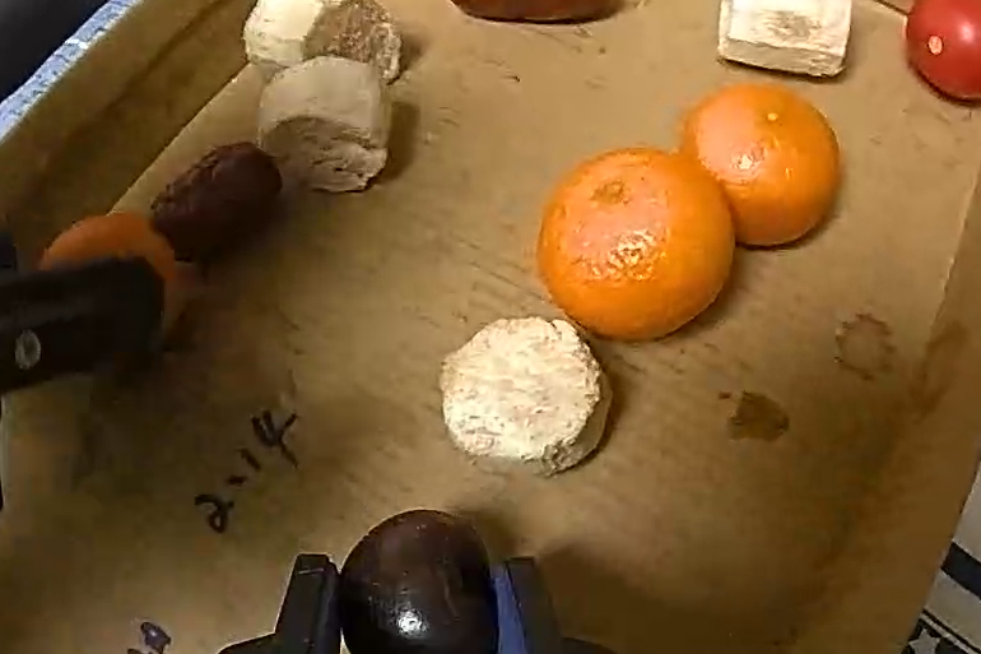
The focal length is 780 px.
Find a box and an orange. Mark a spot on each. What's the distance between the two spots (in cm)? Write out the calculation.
Box: pixel (754, 533), depth: about 12.8 cm
Orange: pixel (635, 235), depth: about 12.5 cm
Gap across the image: about 5.7 cm
Depth gap = 12.8 - 12.5 = 0.3 cm
Straight-line distance = sqrt(gap across the image^2 + depth gap^2) = sqrt(5.7^2 + 0.3^2) = 5.7 cm
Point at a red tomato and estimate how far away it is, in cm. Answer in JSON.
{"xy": [961, 33], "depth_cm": 13.8}
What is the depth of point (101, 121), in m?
0.190
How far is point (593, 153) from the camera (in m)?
0.169
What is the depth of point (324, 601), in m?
0.106
